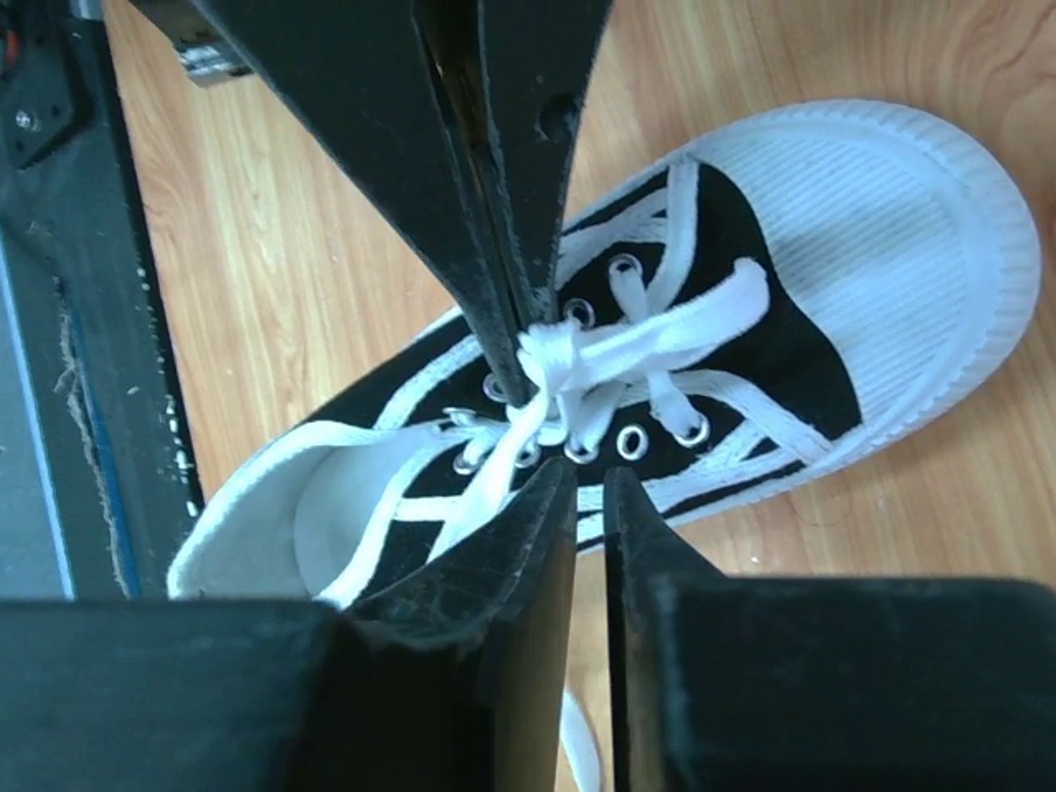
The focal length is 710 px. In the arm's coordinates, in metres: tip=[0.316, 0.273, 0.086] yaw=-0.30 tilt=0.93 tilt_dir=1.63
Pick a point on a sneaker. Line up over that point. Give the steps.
Sneaker: at (801, 273)
Going straight down, the gripper lands at: (701, 444)
Gap right in the image ~ 0.039 m
Gap up in the image ~ 0.044 m
Image right, in the arm's axes = (cos(yaw), sin(yaw)) = (cos(-0.30), sin(-0.30)) = (0.955, -0.296)
Image up, in the arm's axes = (-sin(yaw), cos(yaw)) = (0.296, 0.955)
Move = gap right * image right + gap up * image up = 0.039 * (0.955, -0.296) + 0.044 * (0.296, 0.955) = (0.050, 0.030) m
Target = tip + move = (0.316, 0.273) + (0.050, 0.030) = (0.366, 0.303) m
Length of the move = sqrt(0.050**2 + 0.030**2) = 0.058 m
Lined up already (within 0.02 m)? 0.058 >= 0.02, so no
